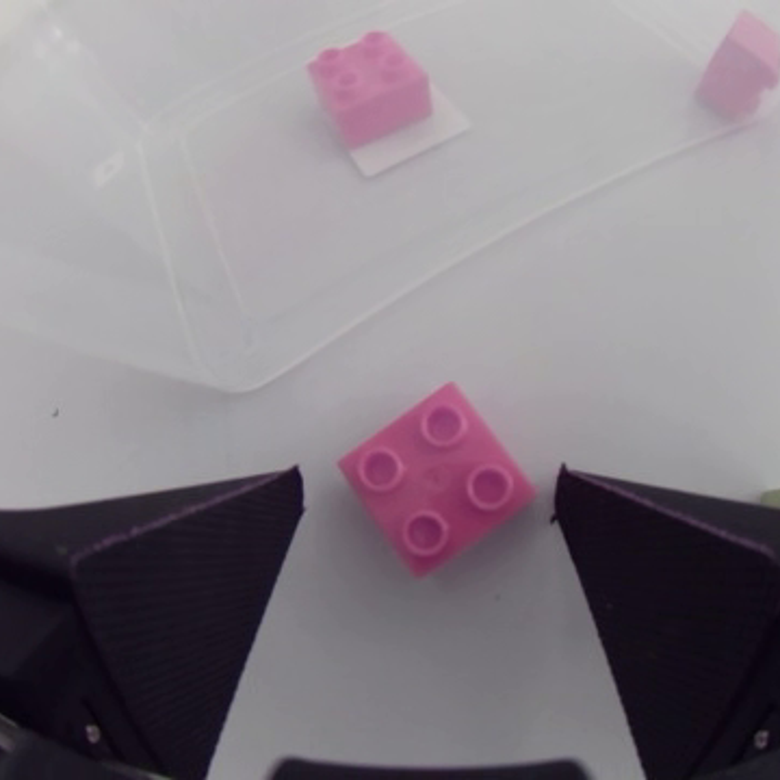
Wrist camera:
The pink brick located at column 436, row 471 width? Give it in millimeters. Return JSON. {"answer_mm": 30}
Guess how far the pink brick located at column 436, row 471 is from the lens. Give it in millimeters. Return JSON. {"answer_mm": 98}
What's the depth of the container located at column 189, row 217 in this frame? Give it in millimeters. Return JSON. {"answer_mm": 153}
